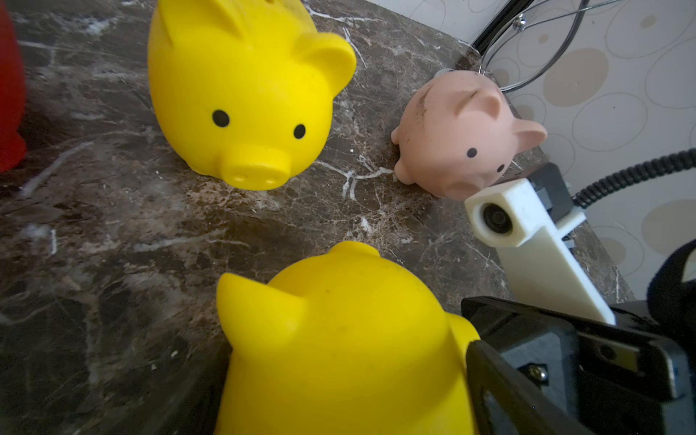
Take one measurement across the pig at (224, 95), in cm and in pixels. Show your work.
Actual span ≈ 9.0 cm
Edge pixels: (151, 95), (336, 95)
Span in pixels = 336 - 151 = 185 px
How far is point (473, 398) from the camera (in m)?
0.090
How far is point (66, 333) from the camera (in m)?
0.113
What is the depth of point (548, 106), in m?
0.564
